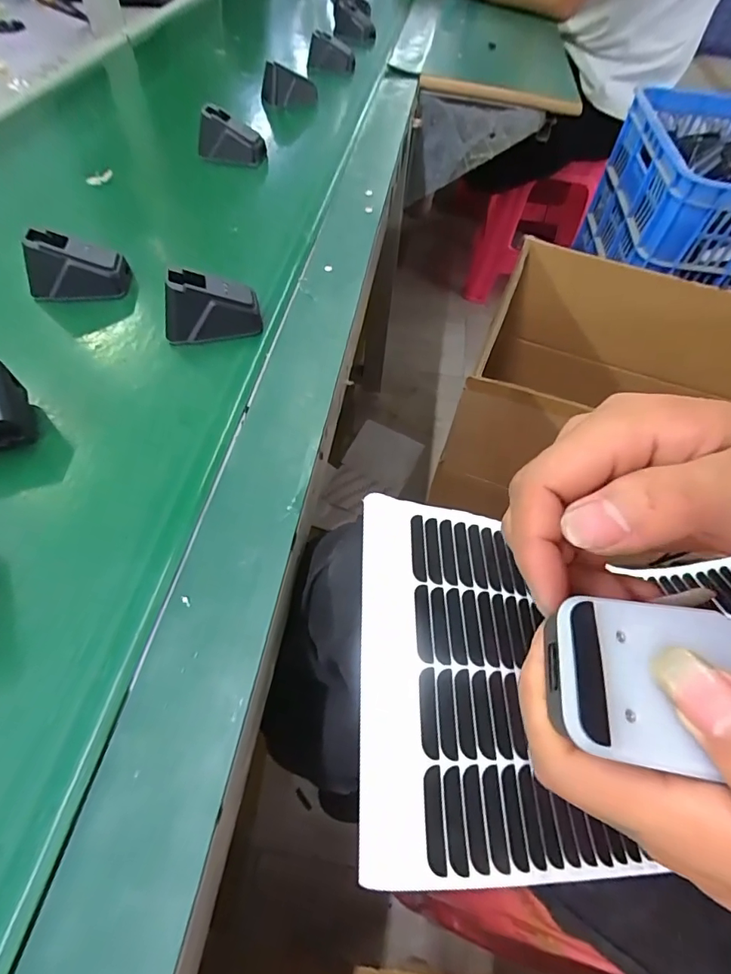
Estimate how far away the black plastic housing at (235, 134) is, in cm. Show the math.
Edges: (198, 146), (266, 146)
Actual size ≈ 7.4 cm
Apparent size = 266 - 198 = 68 px
Focal length ≈ 460 px
Depth = focal length × actual size / apparent size = 460 × 7.4 / 68 = 50.1 cm
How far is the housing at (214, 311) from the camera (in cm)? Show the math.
Edges: (165, 308), (259, 308)
Actual size ≈ 6.8 cm
Apparent size = 259 - 165 = 94 px
Depth = focal length × actual size / apparent size = 460 × 6.8 / 94 = 33.3 cm
